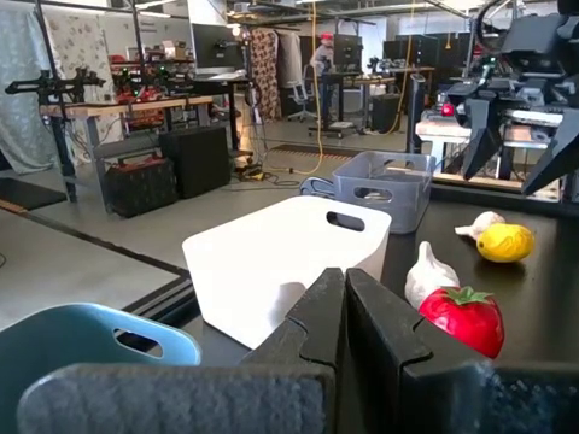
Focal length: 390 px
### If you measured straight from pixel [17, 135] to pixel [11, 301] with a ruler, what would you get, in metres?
2.746 metres

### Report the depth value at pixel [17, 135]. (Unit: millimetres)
4150 millimetres

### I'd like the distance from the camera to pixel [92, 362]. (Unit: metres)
0.303 metres

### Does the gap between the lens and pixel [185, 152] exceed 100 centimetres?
yes

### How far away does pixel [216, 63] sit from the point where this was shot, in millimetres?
3900 millimetres

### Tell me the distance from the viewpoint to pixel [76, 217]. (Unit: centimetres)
330.1 centimetres

